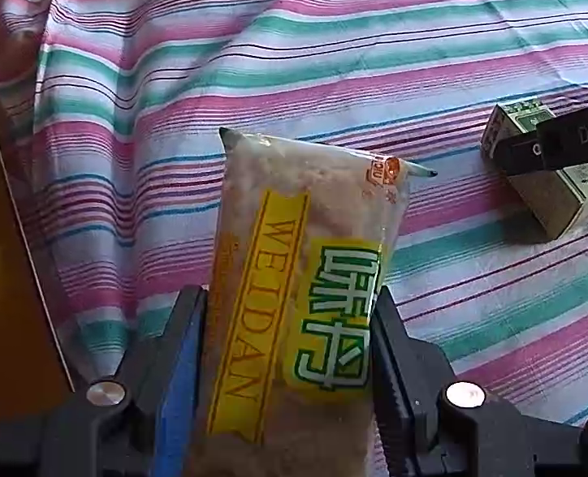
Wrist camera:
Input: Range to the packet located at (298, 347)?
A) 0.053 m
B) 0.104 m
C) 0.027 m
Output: B) 0.104 m
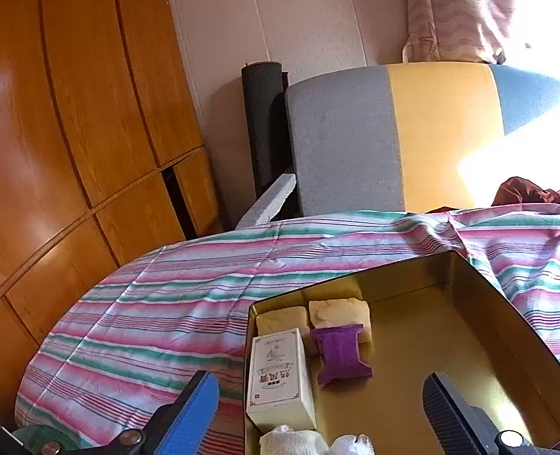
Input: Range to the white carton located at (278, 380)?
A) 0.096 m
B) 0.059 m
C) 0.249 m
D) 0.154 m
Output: C) 0.249 m
